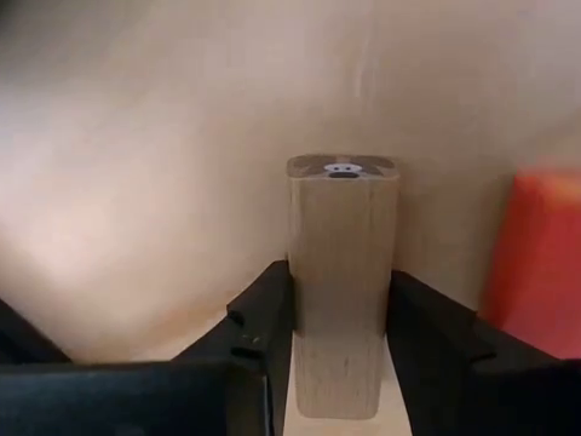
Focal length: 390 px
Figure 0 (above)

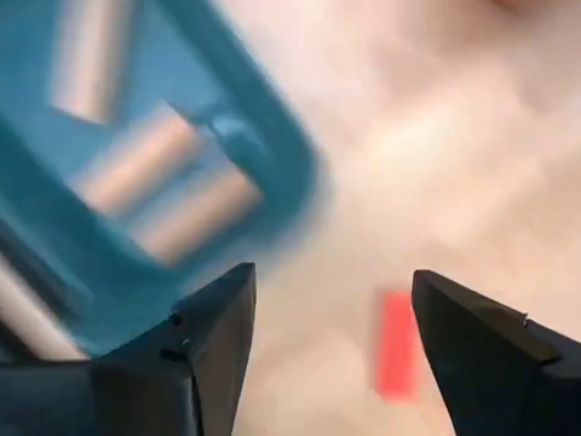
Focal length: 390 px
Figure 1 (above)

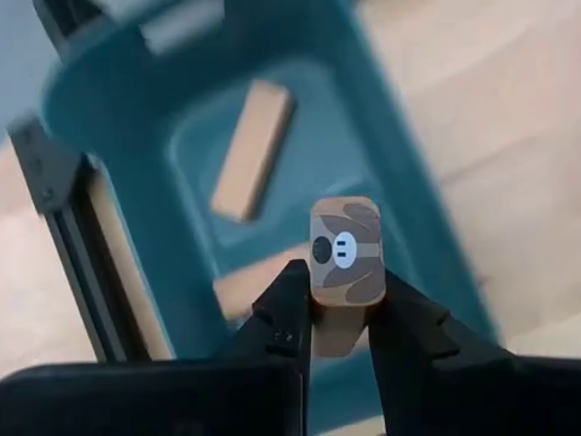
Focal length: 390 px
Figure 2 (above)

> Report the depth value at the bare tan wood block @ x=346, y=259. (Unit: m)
0.081 metres.
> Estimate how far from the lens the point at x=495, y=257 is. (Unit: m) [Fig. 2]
0.204 metres.
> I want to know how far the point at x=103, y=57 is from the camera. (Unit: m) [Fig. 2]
0.190 metres.
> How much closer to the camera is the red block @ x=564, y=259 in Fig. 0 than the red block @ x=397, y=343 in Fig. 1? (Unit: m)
0.192 metres.
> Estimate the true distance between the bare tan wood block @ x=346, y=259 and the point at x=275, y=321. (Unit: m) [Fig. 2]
0.020 metres.
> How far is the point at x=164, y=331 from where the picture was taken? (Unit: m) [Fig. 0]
0.133 metres.
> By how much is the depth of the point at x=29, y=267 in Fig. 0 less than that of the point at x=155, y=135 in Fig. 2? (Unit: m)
0.110 metres.
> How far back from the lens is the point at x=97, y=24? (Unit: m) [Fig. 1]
0.230 metres.
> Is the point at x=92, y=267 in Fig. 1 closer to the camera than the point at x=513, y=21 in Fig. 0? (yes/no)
No.
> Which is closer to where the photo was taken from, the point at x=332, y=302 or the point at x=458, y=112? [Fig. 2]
The point at x=332, y=302.
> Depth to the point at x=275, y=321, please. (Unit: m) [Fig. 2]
0.073 metres.
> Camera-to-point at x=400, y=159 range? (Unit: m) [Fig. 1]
0.258 metres.
